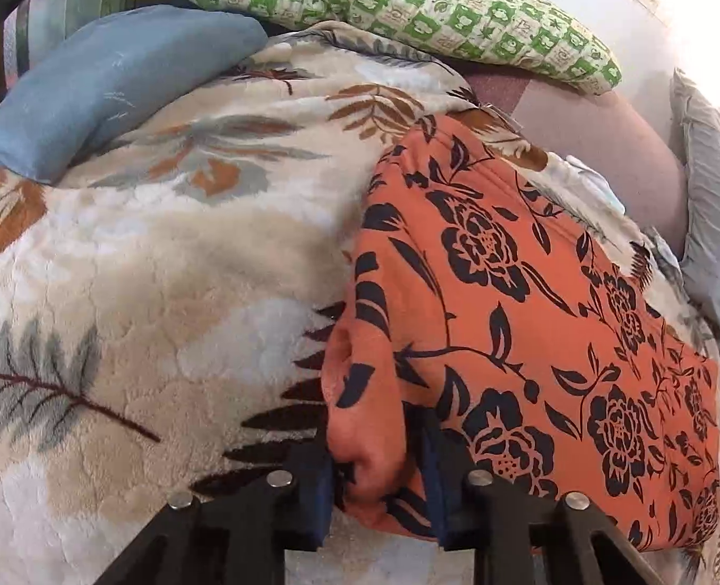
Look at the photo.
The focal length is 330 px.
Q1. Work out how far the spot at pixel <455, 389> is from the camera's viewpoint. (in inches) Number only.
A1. 4.7

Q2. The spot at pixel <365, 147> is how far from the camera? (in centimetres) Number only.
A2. 24.7

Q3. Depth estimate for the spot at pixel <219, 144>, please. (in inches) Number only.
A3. 7.9

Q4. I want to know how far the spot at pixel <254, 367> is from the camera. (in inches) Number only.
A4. 4.9

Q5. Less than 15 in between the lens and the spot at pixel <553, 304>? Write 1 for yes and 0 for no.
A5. 1

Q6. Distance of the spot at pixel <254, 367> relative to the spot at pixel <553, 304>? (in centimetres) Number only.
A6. 17.0

